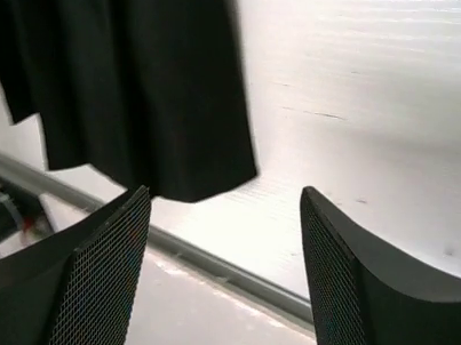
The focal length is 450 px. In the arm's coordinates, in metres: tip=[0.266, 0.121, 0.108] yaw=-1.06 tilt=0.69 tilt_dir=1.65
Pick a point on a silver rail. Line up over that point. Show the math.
Silver rail: at (219, 271)
Where the gripper would land: (354, 86)
Offset right in the picture ≈ -0.094 m
Offset up in the picture ≈ -0.213 m
Picture right, in the arm's axes = (cos(yaw), sin(yaw)) = (cos(-1.06), sin(-1.06)) = (0.489, -0.872)
Picture up, in the arm's axes = (-sin(yaw), cos(yaw)) = (0.872, 0.489)
Move = offset right × picture right + offset up × picture up = -0.094 × (0.489, -0.872) + (-0.213) × (0.872, 0.489) = (-0.232, -0.022) m
Target = tip + move = (0.266, 0.121) + (-0.232, -0.022) = (0.034, 0.099) m
Length of the move = √((-0.232)² + (-0.022)²) = 0.233 m
Lined up to begin with (within 0.02 m)? 0.233 ≥ 0.02, so no
